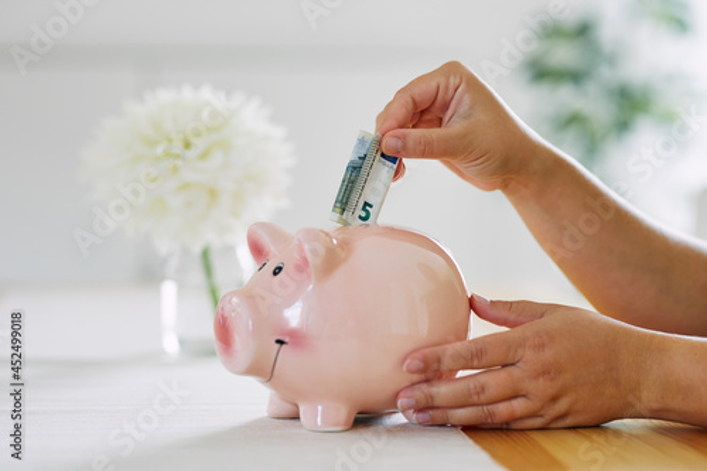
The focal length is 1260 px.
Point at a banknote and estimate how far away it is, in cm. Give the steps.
Pixel: (364, 183)
Endpoints: (351, 224), (378, 135)
Size in the image = sqrt((378 - 351)^2 + (224 - 135)^2) = 93 px
Real size ≈ 6.3 cm
Depth = focal length * real size / size in the image = 1260 * 6.3 / 93 = 85.4 cm
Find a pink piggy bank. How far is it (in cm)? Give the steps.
Pixel: (338, 317)
Endpoints: (219, 354), (463, 280)
Size in the image = sqrt((463 - 219)^2 + (354 - 280)^2) = 255 px
Real size ≈ 16.1 cm
Depth = focal length * real size / size in the image = 1260 * 16.1 / 255 = 79.6 cm
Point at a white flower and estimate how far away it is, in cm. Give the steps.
Pixel: (190, 166)
Endpoints: (82, 169), (291, 163)
Size in the image = sqrt((291 - 82)^2 + (169 - 163)^2) = 209 px
Real size ≈ 18.6 cm
Depth = focal length * real size / size in the image = 1260 * 18.6 / 209 = 112.1 cm
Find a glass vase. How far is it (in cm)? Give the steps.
Pixel: (198, 294)
Endpoints: (167, 352), (243, 238)
Size in the image = sqrt((243 - 167)^2 + (352 - 238)^2) = 137 px
Real size ≈ 12.6 cm
Depth = focal length * real size / size in the image = 1260 * 12.6 / 137 = 115.9 cm
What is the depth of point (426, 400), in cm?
79.1
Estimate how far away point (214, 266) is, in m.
1.151
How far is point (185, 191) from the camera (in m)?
1.106
